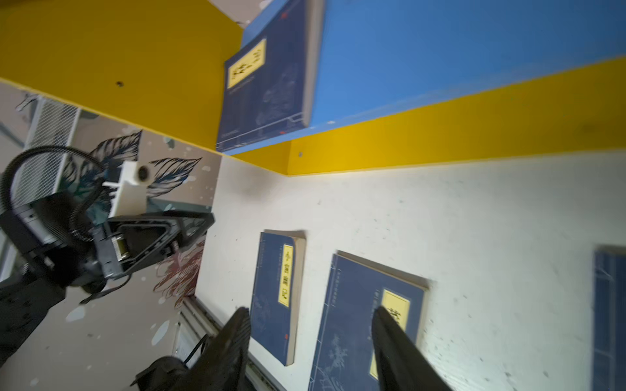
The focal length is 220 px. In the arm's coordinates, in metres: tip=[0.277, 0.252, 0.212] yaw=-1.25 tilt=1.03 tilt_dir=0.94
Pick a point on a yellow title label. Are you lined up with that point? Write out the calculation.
Yellow title label: at (396, 304)
Spot straight below the gripper: (443, 286)
Offset right in the image ≈ -0.046 m
Offset up in the image ≈ -0.019 m
Image right, in the arm's axes = (cos(yaw), sin(yaw)) = (cos(-1.25), sin(-1.25)) = (0.315, -0.949)
Image up, in the arm's axes = (-sin(yaw), cos(yaw)) = (0.949, 0.315)
Move = offset right * image right + offset up * image up = -0.046 * (0.315, -0.949) + (-0.019) * (0.949, 0.315) = (-0.033, 0.038) m
Target = tip + move = (0.277, 0.252) + (-0.033, 0.038) = (0.244, 0.290) m
Distance to move = sqrt((-0.033)^2 + 0.038^2) = 0.050 m
Lined up (within 0.02 m)? 0.050 >= 0.02, so no
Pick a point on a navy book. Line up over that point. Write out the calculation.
Navy book: at (270, 71)
Spot straight below the gripper: (443, 286)
Offset right in the image ≈ -0.097 m
Offset up in the image ≈ 0.217 m
Image right, in the arm's axes = (cos(yaw), sin(yaw)) = (cos(-1.25), sin(-1.25)) = (0.315, -0.949)
Image up, in the arm's axes = (-sin(yaw), cos(yaw)) = (0.949, 0.315)
Move = offset right * image right + offset up * image up = -0.097 * (0.315, -0.949) + 0.217 * (0.949, 0.315) = (0.175, 0.160) m
Target = tip + move = (0.277, 0.252) + (0.175, 0.160) = (0.452, 0.412) m
Distance to move = sqrt(0.175^2 + 0.160^2) = 0.237 m
Lined up before the move (within 0.02 m)? 0.237 >= 0.02, so no
